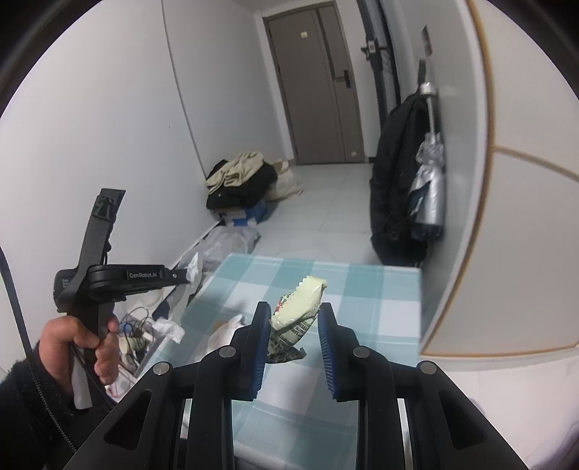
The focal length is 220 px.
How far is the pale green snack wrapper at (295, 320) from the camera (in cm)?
12.1
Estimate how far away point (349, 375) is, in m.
0.07
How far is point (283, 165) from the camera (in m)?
1.75
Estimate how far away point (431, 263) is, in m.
0.48
